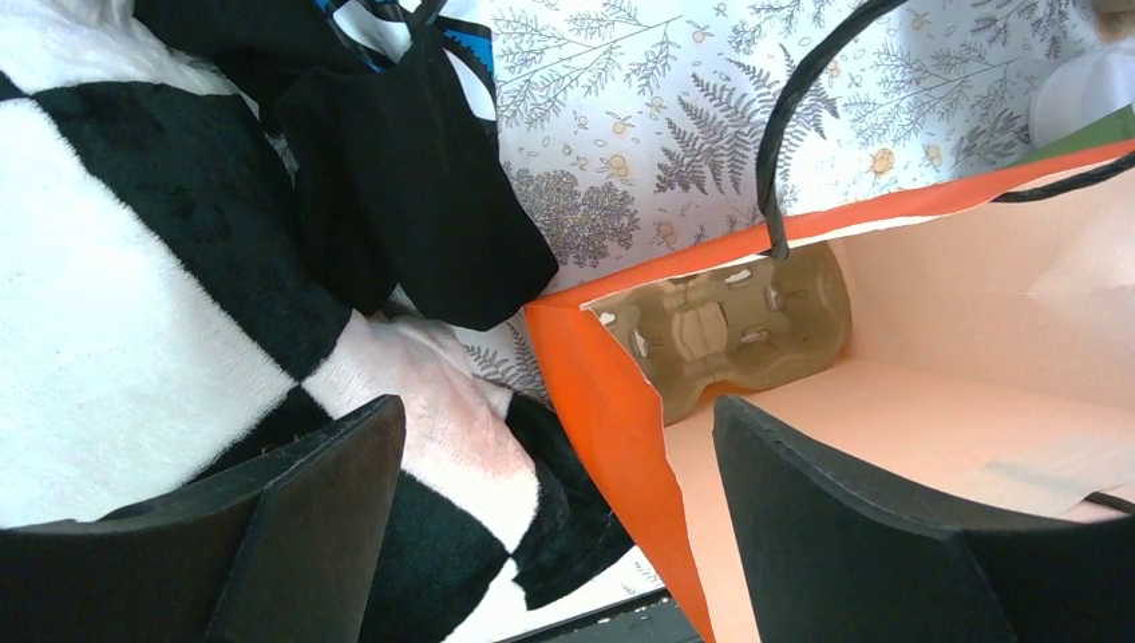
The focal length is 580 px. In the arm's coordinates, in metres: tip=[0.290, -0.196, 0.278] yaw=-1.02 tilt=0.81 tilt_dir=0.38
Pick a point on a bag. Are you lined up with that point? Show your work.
Bag: pixel (983, 371)
Going straight down, the gripper lands at: (500, 325)
Offset right in the image ~ 0.245 m
Offset up in the image ~ -0.016 m
Image right, in the arm's axes = (cos(yaw), sin(yaw)) = (cos(-1.02), sin(-1.02)) = (0.523, -0.852)
Image up, in the arm's axes = (-sin(yaw), cos(yaw)) = (0.852, 0.523)
Move = offset right * image right + offset up * image up = 0.245 * (0.523, -0.852) + (-0.016) * (0.852, 0.523) = (0.115, -0.217) m
Goal = tip + move = (0.290, -0.196) + (0.115, -0.217) = (0.405, -0.413) m
Distance to move = sqrt(0.115**2 + (-0.217)**2) = 0.246 m
Lined up (within 0.02 m)? 0.246 >= 0.02, so no
